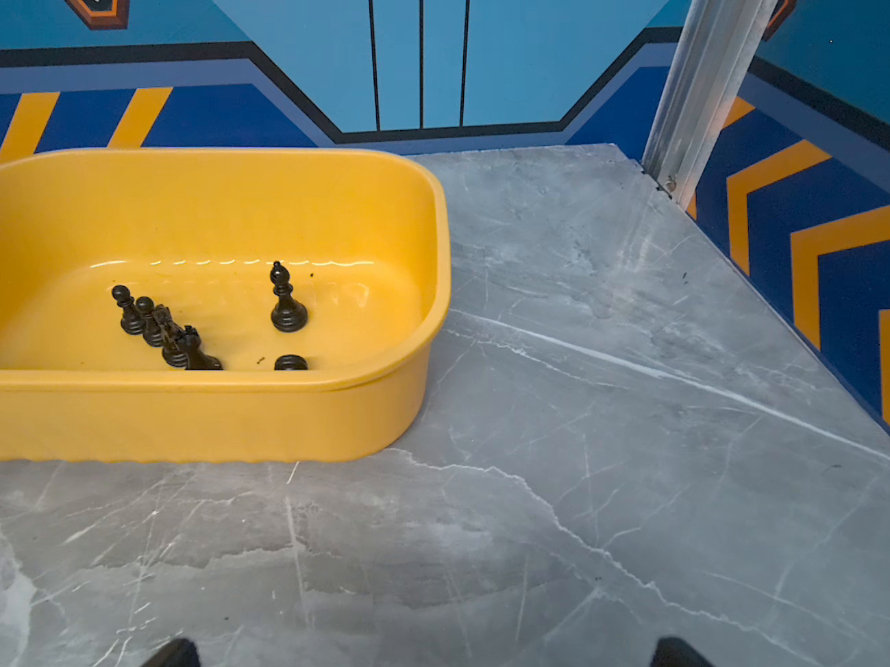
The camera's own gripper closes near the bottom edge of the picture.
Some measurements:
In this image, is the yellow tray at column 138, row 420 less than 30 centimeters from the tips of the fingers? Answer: yep
